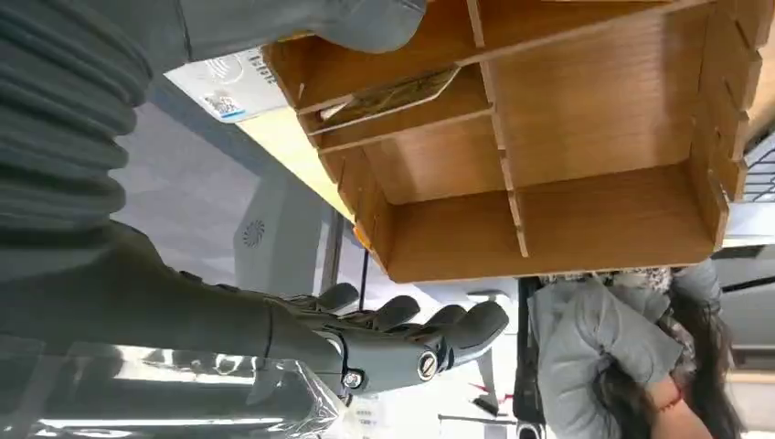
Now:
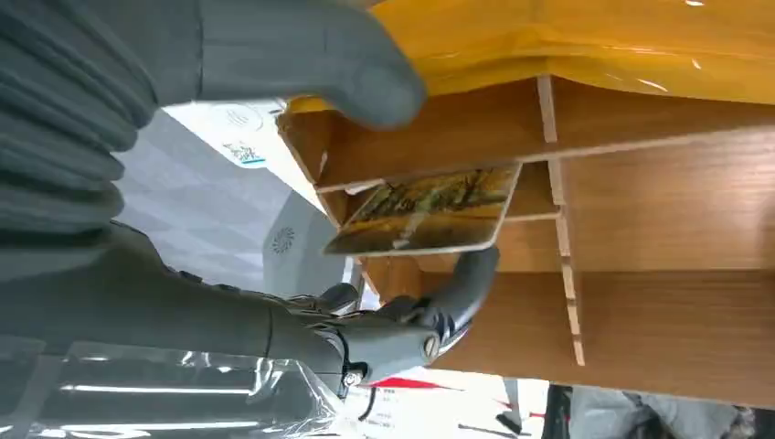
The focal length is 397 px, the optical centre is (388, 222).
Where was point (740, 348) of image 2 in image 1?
[643, 226]
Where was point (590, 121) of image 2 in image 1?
[508, 30]
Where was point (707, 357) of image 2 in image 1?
[620, 236]
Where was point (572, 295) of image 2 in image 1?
[510, 187]
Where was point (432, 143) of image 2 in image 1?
[390, 63]
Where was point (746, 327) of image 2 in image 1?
[647, 211]
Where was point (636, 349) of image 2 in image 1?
[567, 239]
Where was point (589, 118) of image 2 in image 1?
[507, 28]
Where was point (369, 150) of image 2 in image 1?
[338, 76]
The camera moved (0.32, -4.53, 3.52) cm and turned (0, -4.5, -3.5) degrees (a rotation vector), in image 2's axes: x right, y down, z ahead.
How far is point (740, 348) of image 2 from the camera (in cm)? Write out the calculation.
Match in image 1: (643, 226)
Lens distortion: small
Without the rotation = (643, 226) rotated by (0, 4.5, 3.5) degrees = (689, 244)
Disparity in y = 244 - 348 = -104 px
Pixels from centre = 244 - 222 = 22 px
Depth = (focal length * move down - pixels from centre * move ahead) / disparity = (397 * (-4.53) - 22 * 3.52) / (-104) = (-1798.41 - 77.44) / (-104) = -1875.85 / (-104) = 18.0 cm
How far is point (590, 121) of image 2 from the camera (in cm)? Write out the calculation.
Match in image 1: (508, 30)
Lens distortion: small
Without the rotation = (508, 30) rotated by (0, 4.5, 3.5) degrees = (555, 33)
Disparity in y = 33 - 121 = -88 px
Pixels from centre = 33 - 222 = -189 px
Depth = (focal length * move down - pixels from centre * move ahead) / disparity = (397 * (-4.53) - (-189) * 3.52) / (-88) = (-1798.41 - (-665.28)) / (-88) = -1133.13 / (-88) = 12.9 cm
